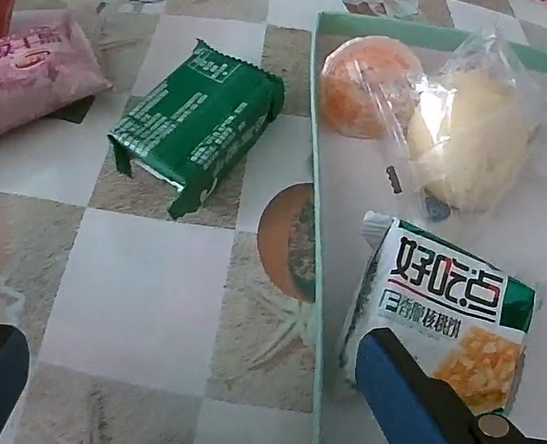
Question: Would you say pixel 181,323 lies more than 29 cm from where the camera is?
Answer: No.

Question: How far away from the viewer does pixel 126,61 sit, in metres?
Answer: 0.219 m.

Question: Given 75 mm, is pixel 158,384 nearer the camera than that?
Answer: No.

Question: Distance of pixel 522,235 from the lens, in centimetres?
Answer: 18.8 cm.

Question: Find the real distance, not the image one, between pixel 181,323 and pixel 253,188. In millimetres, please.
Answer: 64 mm.

